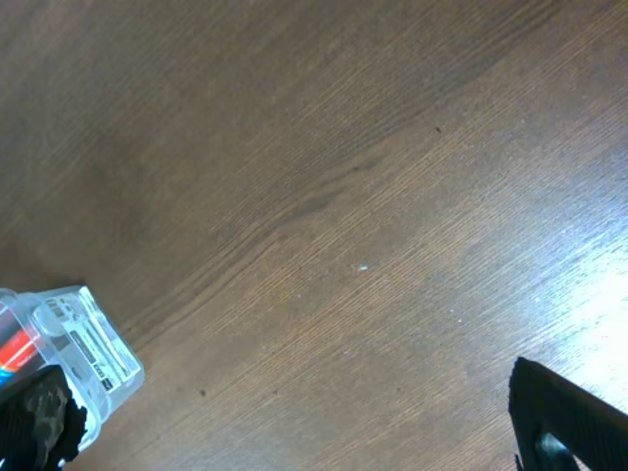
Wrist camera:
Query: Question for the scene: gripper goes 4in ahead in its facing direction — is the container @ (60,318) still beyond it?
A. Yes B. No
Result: A
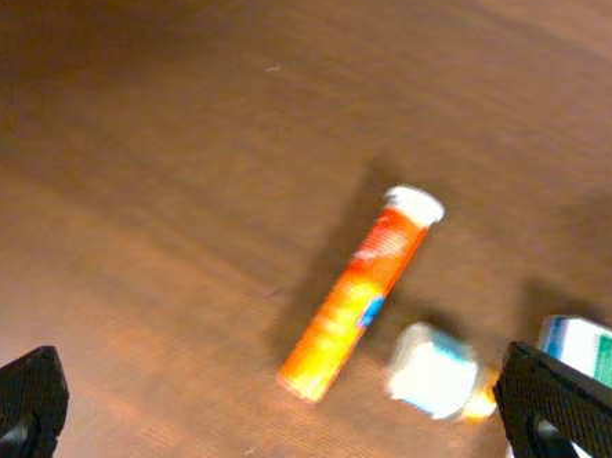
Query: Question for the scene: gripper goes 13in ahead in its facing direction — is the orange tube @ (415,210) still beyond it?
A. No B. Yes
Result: A
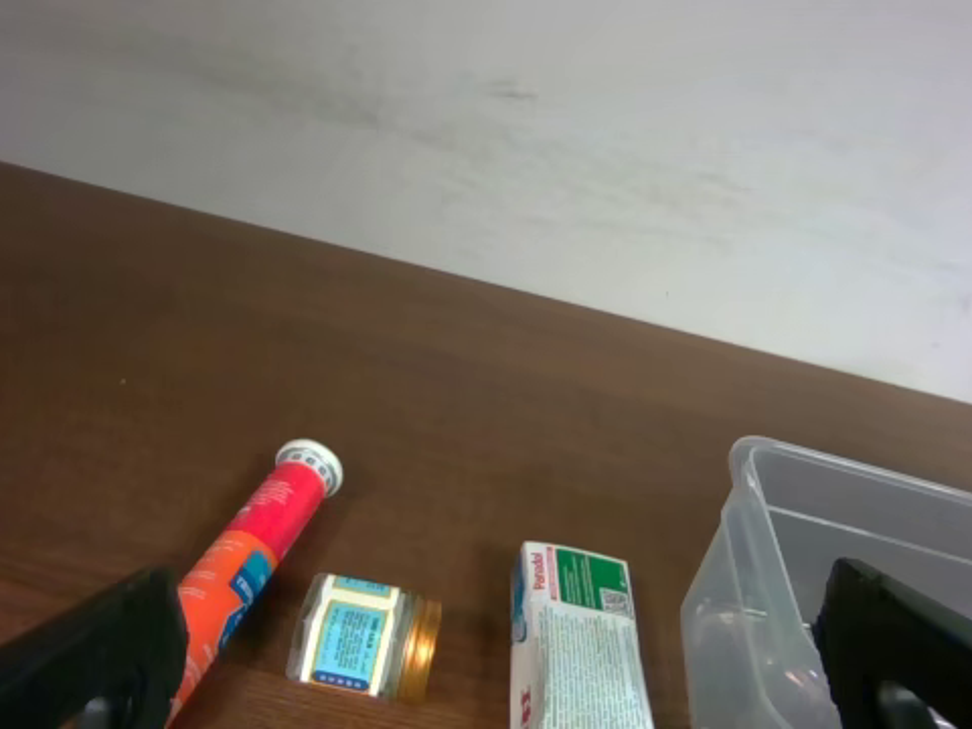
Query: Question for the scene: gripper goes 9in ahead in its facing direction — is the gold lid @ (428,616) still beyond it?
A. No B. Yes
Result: A
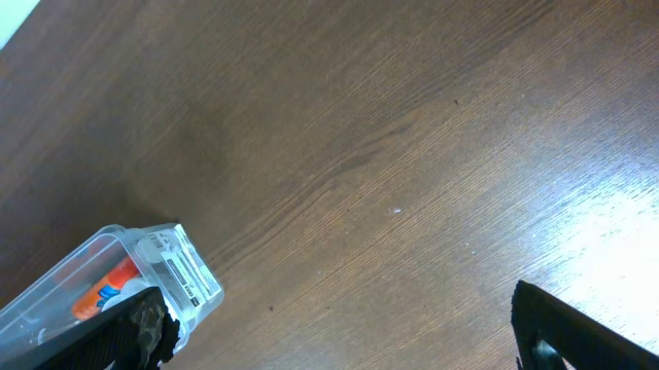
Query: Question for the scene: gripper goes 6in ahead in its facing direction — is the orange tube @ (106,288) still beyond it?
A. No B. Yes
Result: B
